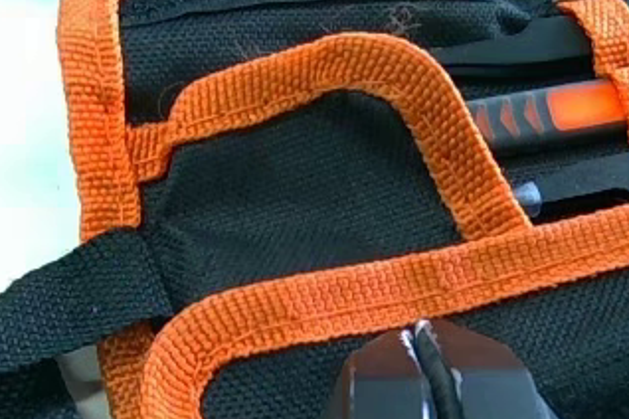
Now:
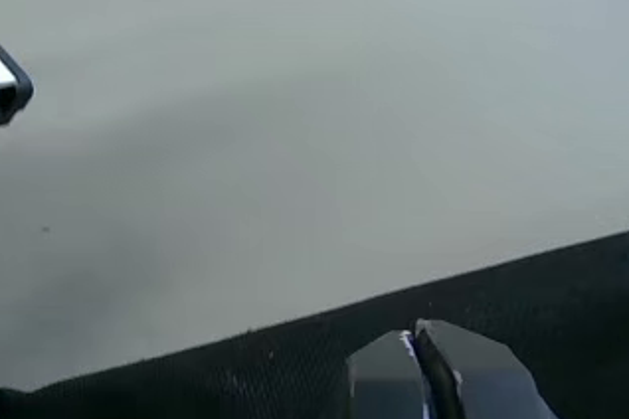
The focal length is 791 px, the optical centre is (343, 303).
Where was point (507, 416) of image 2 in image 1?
on the gripper
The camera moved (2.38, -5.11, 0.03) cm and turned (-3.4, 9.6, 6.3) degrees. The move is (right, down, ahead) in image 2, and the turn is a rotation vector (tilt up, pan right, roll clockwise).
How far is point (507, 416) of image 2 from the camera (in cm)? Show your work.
In image 1: it moves with the camera, so can't triangulate
Depth by eye ≈ 7.0 cm
